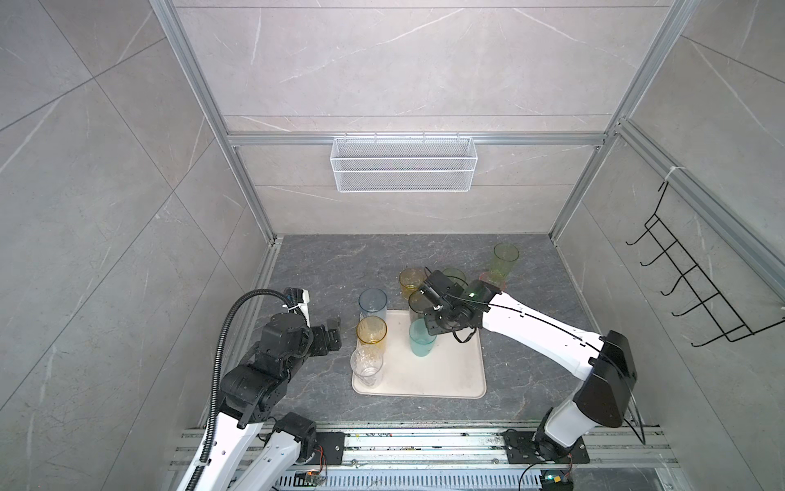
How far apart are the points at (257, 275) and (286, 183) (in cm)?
37.9
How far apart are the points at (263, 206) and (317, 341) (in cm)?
76.4
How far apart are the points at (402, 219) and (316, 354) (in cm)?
71.7
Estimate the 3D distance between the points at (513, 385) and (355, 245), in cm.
74.6
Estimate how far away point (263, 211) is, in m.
1.17
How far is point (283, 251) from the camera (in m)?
1.19
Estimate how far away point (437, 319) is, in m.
0.71
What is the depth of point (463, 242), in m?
1.22
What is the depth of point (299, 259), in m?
1.16
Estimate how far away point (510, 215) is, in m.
1.19
